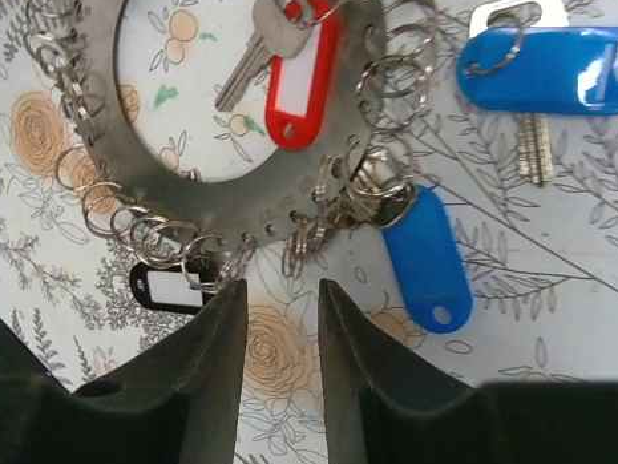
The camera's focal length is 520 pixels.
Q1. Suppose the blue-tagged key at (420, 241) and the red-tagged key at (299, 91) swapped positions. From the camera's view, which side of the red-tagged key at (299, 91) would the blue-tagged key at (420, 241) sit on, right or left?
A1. left

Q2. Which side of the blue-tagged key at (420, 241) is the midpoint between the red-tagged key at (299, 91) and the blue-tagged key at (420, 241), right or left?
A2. left

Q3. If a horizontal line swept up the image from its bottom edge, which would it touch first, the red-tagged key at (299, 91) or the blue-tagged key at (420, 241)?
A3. the blue-tagged key

